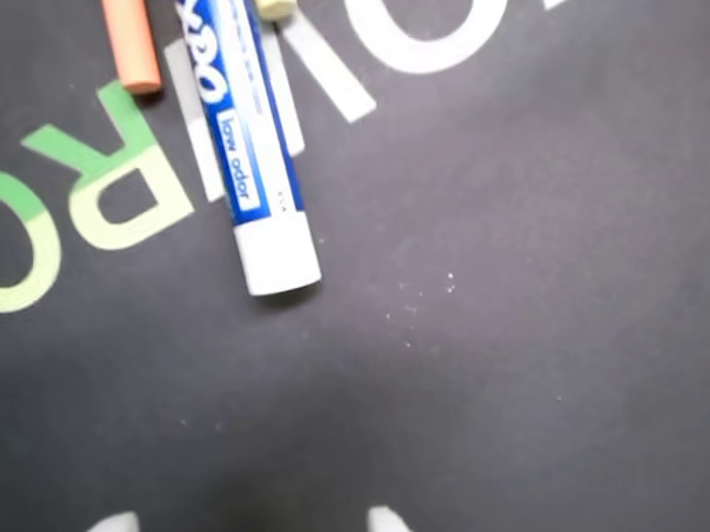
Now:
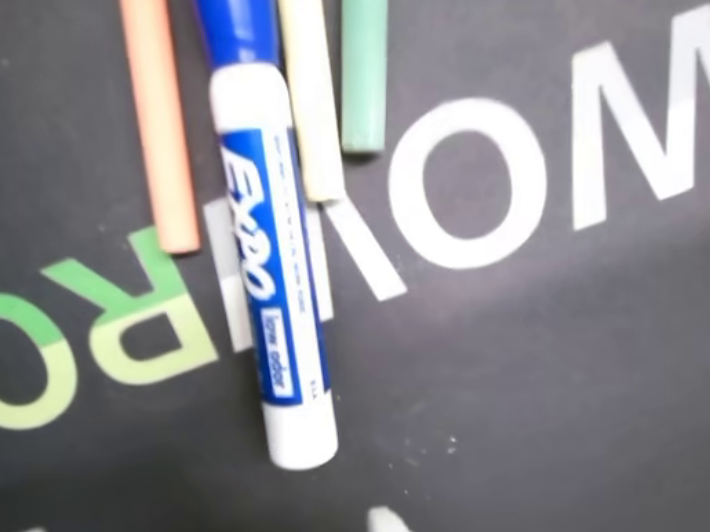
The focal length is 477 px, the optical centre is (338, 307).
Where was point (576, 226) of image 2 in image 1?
[547, 6]
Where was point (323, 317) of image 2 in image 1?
[292, 148]
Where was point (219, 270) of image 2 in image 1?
[185, 115]
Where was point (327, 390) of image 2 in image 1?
[300, 210]
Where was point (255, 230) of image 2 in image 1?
[201, 27]
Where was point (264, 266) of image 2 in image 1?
[213, 64]
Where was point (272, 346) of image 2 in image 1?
[232, 153]
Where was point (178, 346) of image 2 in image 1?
[154, 203]
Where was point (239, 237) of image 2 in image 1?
[188, 44]
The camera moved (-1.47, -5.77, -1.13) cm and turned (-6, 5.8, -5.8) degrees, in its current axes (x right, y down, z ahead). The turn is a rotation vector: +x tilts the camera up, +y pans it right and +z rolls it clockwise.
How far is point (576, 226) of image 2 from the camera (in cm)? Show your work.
Same point in image 1: (547, 6)
Lens distortion: small
Corrected for the turn = (547, 6) rotated by (6, -5.8, 5.8) degrees = (537, -32)
Disparity in y = -32 - 226 = -258 px
Pixels from centre = -32 - 307 = -339 px
Depth = (focal length * move down - pixels from centre * move ahead) / disparity = (477 * (-5.77) - (-339) * (-1.13)) / (-258) = (-2752.29 - 383.07) / (-258) = -3135.36 / (-258) = 12.2 cm
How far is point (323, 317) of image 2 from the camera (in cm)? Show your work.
Same point in image 1: (292, 148)
Lens distortion: small
Corrected for the turn = (292, 148) rotated by (6, -5.8, 5.8) degrees = (260, 81)
Disparity in y = 81 - 317 = -236 px
Pixels from centre = 81 - 307 = -226 px
Depth = (focal length * move down - pixels from centre * move ahead) / disparity = (477 * (-5.77) - (-226) * (-1.13)) / (-236) = (-2752.29 - 255.38) / (-236) = -3007.67 / (-236) = 12.7 cm
